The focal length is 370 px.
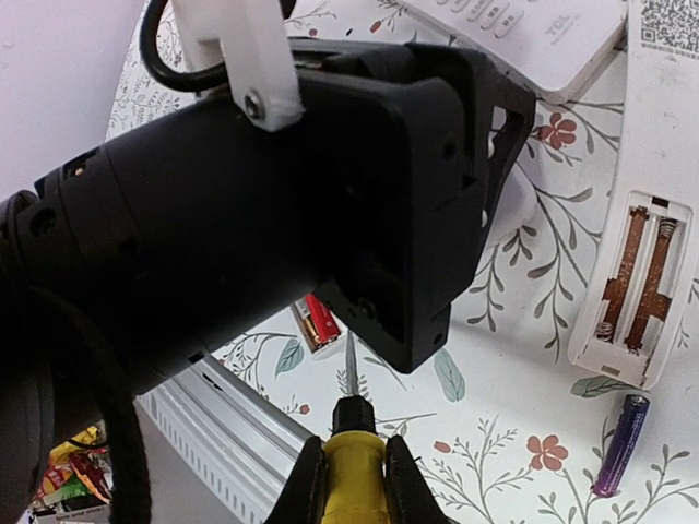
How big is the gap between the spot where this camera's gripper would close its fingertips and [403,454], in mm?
20

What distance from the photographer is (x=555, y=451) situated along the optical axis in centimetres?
12.5

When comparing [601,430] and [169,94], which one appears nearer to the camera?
[601,430]

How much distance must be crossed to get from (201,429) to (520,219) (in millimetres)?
289

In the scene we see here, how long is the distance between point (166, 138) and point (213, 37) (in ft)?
0.077

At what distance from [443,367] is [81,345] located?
144 mm

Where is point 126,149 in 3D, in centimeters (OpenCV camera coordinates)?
(-4.4, -2.2, 6.1)

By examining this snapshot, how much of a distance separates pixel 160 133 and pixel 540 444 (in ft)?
0.552

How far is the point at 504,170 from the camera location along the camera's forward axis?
11.7cm

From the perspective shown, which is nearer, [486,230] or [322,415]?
[486,230]

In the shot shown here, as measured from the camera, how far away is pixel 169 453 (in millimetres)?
327

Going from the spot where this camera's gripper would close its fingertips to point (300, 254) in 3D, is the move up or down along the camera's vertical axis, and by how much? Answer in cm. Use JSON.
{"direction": "up", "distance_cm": 5.3}

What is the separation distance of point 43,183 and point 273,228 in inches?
2.06

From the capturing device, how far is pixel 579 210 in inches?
4.85

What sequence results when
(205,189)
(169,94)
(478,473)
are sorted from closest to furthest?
(205,189)
(478,473)
(169,94)

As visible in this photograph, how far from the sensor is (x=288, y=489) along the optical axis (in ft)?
0.210

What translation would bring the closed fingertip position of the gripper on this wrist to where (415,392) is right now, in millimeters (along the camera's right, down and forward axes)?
(29, 10, 72)

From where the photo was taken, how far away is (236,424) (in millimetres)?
251

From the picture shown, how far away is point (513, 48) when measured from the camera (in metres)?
0.120

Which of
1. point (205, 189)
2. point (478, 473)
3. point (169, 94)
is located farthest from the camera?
point (169, 94)

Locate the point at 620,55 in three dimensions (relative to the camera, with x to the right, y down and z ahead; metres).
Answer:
(0.108, -0.082, 0.107)

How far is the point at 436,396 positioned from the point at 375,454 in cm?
8.1

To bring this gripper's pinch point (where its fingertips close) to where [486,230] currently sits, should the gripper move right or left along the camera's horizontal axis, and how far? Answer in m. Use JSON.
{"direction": "right", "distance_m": 0.038}

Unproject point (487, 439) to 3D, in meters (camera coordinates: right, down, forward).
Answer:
(0.060, 0.079, 0.144)

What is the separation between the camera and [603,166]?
11.6 cm

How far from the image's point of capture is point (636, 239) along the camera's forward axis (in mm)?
102

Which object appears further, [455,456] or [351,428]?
[455,456]
